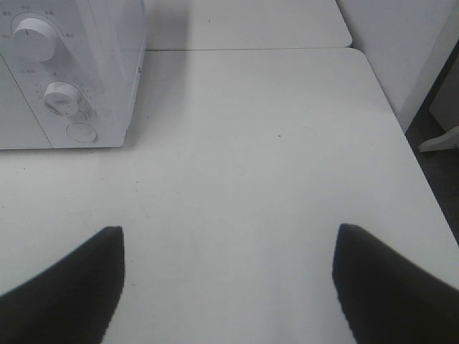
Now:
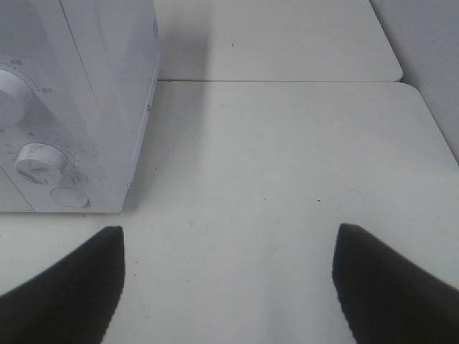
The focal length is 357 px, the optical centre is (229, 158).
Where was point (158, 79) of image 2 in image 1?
[147, 49]
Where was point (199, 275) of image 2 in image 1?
[186, 189]
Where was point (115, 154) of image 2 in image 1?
[117, 97]
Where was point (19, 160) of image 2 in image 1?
[46, 93]
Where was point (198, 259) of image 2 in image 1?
[185, 179]
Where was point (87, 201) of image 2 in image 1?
[96, 136]
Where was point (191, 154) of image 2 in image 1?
[177, 106]
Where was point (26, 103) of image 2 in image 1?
[55, 44]
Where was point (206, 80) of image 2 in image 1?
[188, 49]
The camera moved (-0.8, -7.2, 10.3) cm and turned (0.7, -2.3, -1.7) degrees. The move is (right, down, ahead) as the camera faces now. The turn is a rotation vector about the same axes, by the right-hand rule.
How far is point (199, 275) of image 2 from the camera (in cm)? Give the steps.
Same point in image 1: (186, 189)
Lens distortion: small
Without the rotation = (186, 189) rotated by (-0.7, 2.3, 1.7) degrees = (199, 192)
Disparity in y = 192 − 275 = -83 px
Pixels from centre = 192 − 158 = 34 px
Depth = (focal length × move down − pixels from centre × move ahead) / disparity = (357 × (-7.2) − 34 × 10.3) / (-83) = (-2570.4 − 350.2) / (-83) = -2920.6 / (-83) = 35.2 cm
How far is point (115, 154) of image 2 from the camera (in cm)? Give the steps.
Same point in image 1: (117, 97)
Lens distortion: small
Without the rotation = (117, 97) rotated by (-0.7, 2.3, 1.7) degrees = (135, 99)
Disparity in y = 99 − 154 = -55 px
Pixels from centre = 99 − 158 = -59 px
Depth = (focal length × move down − pixels from centre × move ahead) / disparity = (357 × (-7.2) − (-59) × 10.3) / (-55) = (-2570.4 − (-607.7)) / (-55) = -1962.7 / (-55) = 35.7 cm
